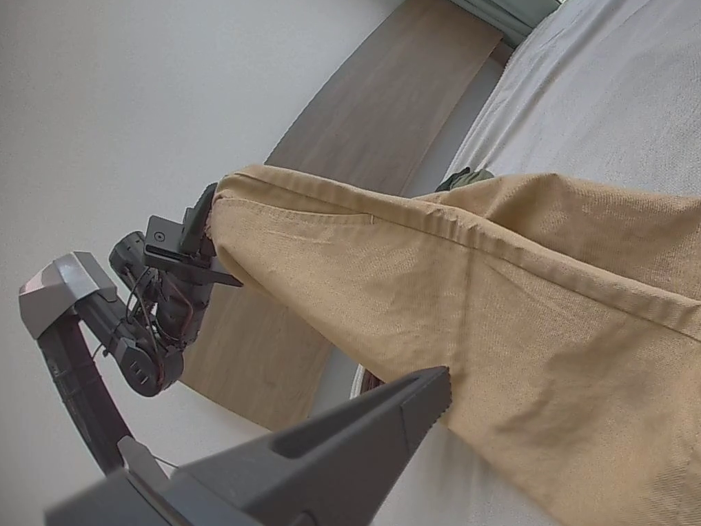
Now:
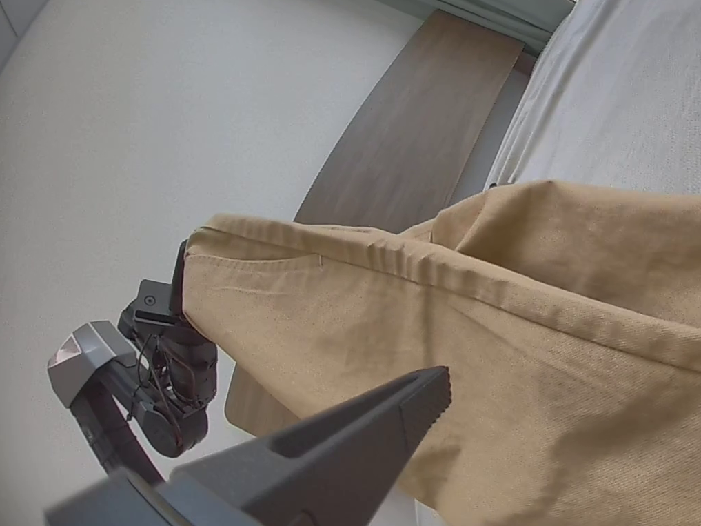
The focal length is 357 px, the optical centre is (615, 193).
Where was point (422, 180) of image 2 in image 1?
[388, 152]
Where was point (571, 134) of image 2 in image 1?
[553, 134]
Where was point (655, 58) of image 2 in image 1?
[639, 87]
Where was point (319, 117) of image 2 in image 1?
[293, 75]
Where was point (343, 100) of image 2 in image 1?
[319, 61]
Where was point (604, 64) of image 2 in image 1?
[590, 78]
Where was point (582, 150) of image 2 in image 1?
[565, 151]
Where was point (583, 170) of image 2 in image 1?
[565, 168]
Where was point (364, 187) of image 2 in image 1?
[330, 152]
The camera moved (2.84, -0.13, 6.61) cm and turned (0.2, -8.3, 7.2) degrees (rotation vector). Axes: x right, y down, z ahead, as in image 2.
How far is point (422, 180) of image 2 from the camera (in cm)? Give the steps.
Match in image 1: (388, 152)
Lens distortion: too large to triangulate
Depth ≈ 98.3 cm
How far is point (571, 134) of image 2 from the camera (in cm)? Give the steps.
Match in image 1: (553, 134)
Lens distortion: small
Without the rotation = (553, 134) rotated by (-0.2, 8.3, -7.2) degrees = (599, 141)
Parallax in x = 599 − 571 = 28 px
Pixels from centre = 599 − 615 = -16 px
Depth = (focal length × move right − pixels from centre × move ahead) / parallax = (357 × 2.84 − (-16) × 6.61) / 28 = (1013.88 − (-105.76)) / 28 = 1119.64 / 28 = 40.0 cm
